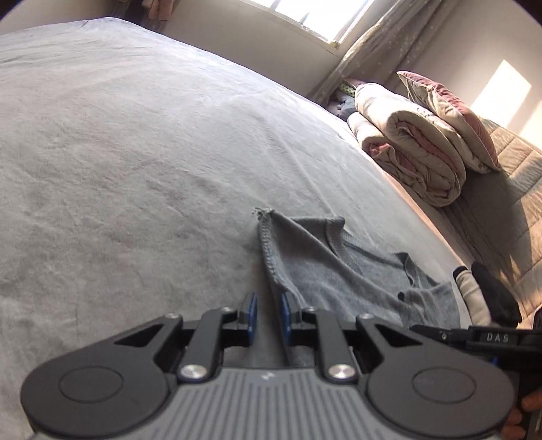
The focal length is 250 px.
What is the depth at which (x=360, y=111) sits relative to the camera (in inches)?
41.59

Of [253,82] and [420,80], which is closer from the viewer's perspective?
[253,82]

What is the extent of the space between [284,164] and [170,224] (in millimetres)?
225

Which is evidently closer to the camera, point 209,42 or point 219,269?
point 219,269

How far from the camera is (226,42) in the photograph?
5.500ft

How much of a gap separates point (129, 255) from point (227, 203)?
0.348 feet

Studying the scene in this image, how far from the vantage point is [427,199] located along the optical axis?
2.928ft

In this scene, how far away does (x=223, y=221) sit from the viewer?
203 mm

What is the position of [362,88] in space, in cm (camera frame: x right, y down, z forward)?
(49.5, -78.2, 108.2)

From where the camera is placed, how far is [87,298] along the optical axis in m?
0.106

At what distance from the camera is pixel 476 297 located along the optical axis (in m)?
0.392

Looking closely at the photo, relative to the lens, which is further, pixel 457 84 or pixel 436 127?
pixel 457 84

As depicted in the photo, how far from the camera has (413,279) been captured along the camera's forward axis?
0.317 meters

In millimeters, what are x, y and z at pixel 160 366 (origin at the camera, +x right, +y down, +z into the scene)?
(-32, 39, 65)

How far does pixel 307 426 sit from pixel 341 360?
26 mm

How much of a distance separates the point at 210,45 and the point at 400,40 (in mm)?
1728

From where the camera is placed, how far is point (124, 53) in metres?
0.423

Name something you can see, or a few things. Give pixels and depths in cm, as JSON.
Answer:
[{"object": "sweater", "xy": [339, 271], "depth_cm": 21.7}, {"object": "grey bedsheet", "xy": [136, 152], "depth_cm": 20.4}]
